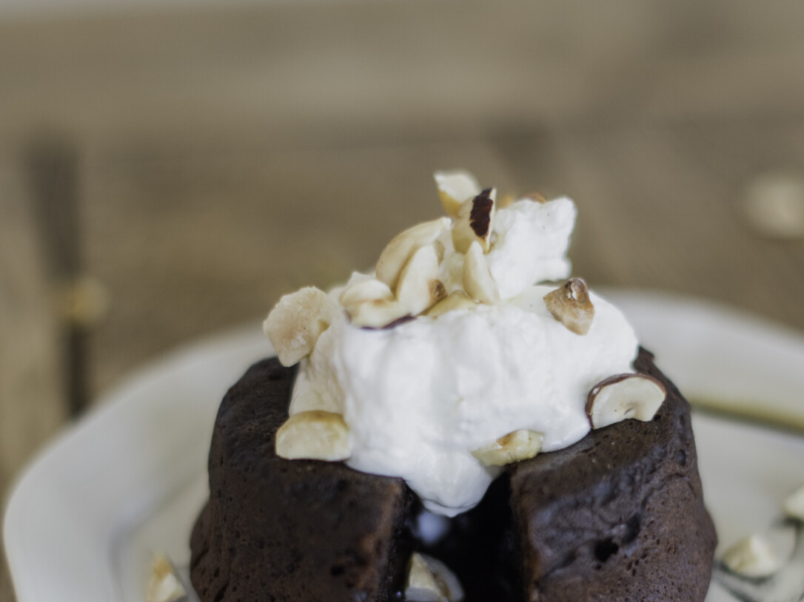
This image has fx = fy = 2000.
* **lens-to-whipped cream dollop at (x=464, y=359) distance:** 274 millimetres
